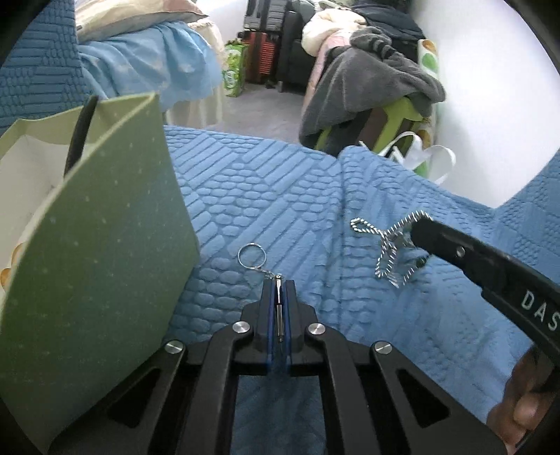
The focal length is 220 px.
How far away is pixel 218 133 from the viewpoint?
226 mm

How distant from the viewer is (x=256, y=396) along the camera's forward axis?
0.098m

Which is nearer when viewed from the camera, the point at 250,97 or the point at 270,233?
the point at 270,233

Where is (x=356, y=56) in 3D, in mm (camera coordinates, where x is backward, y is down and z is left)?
(-453, -522, -236)

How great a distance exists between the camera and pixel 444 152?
39.1cm

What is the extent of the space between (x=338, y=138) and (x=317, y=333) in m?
0.766

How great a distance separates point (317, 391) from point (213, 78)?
656mm

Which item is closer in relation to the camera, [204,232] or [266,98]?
[204,232]

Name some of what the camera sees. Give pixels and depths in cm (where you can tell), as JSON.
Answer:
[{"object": "silver beaded chain", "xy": [392, 252]}, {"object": "round key ring", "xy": [251, 256]}, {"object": "blue quilt", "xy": [265, 195], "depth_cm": 17.9}, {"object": "dark handle", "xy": [81, 133]}, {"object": "slim metal keychain pendant", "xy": [278, 308]}, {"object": "open green paper bag", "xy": [98, 217], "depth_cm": 4.1}]

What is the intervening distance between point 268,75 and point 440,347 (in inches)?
64.08

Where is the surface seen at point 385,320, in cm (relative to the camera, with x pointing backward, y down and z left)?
(-13.3, 6.5, -7.9)

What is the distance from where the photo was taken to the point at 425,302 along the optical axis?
0.147 m

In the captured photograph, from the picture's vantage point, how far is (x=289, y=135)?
0.954m

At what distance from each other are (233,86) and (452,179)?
1221 mm

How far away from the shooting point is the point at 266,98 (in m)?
1.173

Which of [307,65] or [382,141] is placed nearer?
[382,141]

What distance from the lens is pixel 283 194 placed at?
184mm

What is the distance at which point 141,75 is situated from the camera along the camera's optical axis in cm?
25.9
